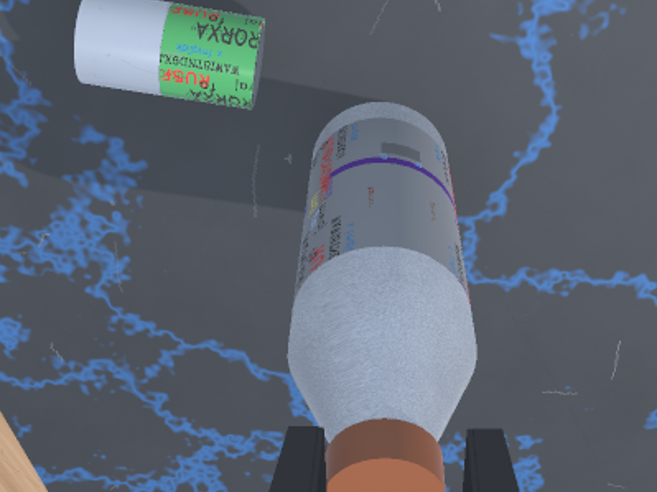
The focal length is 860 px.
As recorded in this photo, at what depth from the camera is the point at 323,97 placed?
0.339 meters

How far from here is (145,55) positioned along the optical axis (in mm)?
298

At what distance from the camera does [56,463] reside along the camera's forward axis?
458mm

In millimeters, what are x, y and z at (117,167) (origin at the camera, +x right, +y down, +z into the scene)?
(-86, -32, 360)

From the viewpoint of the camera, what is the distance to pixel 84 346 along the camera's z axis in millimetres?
414

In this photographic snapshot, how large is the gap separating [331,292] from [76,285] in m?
0.191

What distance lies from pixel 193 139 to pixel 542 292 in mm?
168

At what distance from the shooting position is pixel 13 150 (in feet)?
1.175

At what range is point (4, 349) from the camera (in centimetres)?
41.7

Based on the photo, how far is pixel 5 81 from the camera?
34.2cm

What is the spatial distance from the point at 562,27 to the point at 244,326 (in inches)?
7.63

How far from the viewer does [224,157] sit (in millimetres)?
355

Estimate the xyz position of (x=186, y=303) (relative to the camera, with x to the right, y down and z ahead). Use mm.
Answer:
(-64, 26, 397)
